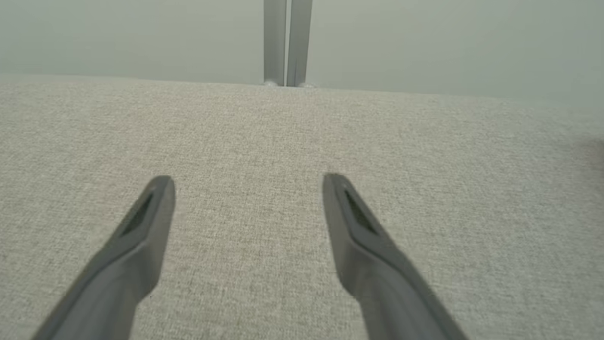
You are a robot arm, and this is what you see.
i need the depth for the spot at pixel (227, 332)
Measure in inches. A rough figure will do. 6
Need depth of the spot at pixel (58, 82) from the camera. Measure in inches. A rough figure will do. 14
Taking the spot at pixel (429, 192) as the reference, how far behind it is the spot at pixel (234, 51) in depth, in inches? A rough figure will do. 16
The spot at pixel (93, 276) to the spot at pixel (259, 239), how far, in inches? A rough figure will do. 5
